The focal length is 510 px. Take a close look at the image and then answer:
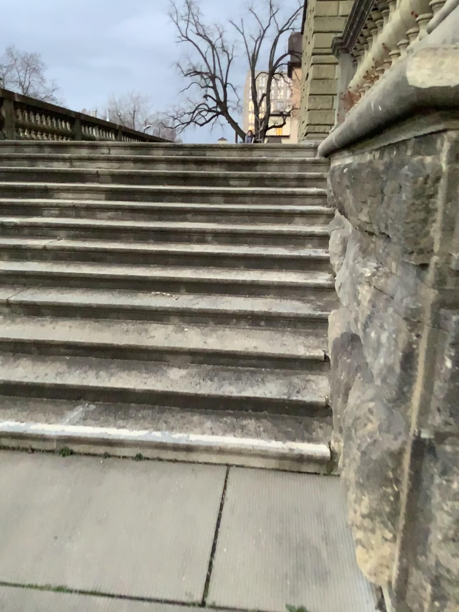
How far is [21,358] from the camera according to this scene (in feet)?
10.5

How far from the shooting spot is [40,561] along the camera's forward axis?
1.96 metres

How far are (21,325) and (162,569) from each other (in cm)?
202

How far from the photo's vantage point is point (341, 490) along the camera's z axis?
2.20 meters

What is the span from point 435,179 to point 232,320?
2.24 metres

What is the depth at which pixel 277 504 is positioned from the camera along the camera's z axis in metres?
2.34

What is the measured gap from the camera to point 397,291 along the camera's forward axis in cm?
165

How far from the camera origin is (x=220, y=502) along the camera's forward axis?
2340 mm

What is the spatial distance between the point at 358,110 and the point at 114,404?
2024 mm

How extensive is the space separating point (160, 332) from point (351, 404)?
1.63m

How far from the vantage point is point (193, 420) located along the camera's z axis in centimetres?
281

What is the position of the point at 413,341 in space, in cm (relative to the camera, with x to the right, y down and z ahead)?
(57, 13, 155)

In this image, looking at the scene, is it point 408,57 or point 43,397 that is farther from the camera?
point 43,397

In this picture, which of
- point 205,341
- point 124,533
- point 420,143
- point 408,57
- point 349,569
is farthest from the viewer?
point 205,341

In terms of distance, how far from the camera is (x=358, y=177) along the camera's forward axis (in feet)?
7.27

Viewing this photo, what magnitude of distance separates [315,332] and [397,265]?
1783mm

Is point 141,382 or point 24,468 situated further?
point 141,382

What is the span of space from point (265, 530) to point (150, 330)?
5.36 feet

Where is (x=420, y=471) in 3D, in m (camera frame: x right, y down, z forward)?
(0.59, 0.53, 1.55)

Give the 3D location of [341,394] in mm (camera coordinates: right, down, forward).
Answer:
(532, 447, 2373)

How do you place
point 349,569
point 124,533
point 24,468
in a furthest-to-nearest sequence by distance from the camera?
point 24,468
point 124,533
point 349,569

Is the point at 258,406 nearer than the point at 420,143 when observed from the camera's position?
No

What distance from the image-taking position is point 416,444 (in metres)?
1.56
